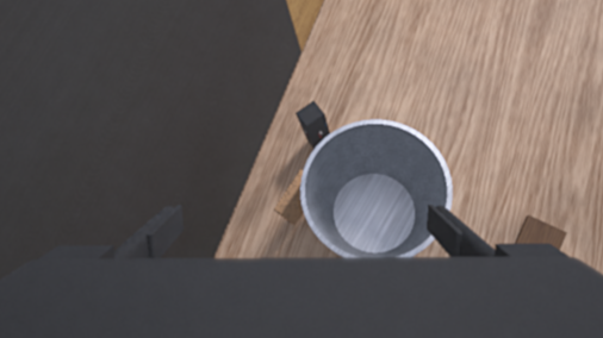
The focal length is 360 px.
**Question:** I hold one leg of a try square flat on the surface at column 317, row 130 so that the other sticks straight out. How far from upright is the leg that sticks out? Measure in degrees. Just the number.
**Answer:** 90

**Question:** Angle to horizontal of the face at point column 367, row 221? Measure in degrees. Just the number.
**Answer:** 0

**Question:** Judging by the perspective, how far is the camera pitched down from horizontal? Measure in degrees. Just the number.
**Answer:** 69

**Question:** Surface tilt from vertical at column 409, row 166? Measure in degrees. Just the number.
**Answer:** 10

